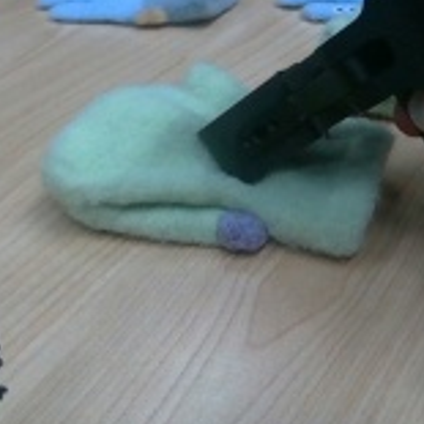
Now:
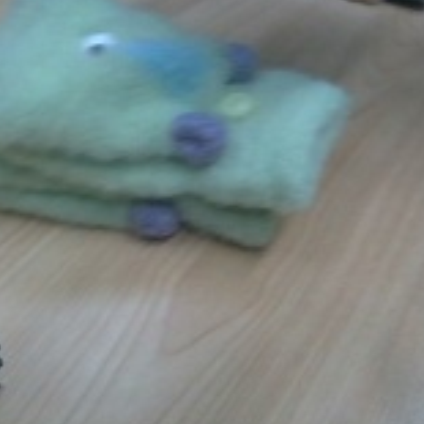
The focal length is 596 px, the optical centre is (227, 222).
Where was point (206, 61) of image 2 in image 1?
moved
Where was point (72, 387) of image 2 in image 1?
[164, 377]
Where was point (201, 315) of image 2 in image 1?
[284, 312]
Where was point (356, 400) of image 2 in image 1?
out of view
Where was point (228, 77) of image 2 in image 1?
moved
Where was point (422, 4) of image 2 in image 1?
out of view
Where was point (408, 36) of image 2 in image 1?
out of view
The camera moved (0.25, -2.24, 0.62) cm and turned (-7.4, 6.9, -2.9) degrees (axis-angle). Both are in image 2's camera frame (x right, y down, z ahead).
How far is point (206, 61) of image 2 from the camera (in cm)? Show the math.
In image 1: it moved, so can't triangulate
Depth ≈ 18.1 cm
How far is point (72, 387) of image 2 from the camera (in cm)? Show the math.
In image 1: (164, 377)
Lens distortion: small
Without the rotation = (164, 377) rotated by (7.4, -6.9, 2.9) degrees = (87, 294)
Disparity in y = 294 - 387 = -93 px
Pixels from centre = 294 - 222 = 72 px
Depth = (focal length · move down - pixels from centre · move ahead) / disparity = (596 · (-2.24) - 72 · 0.62) / (-93) = (-1335.04 - 44.64) / (-93) = -1379.68 / (-93) = 14.8 cm
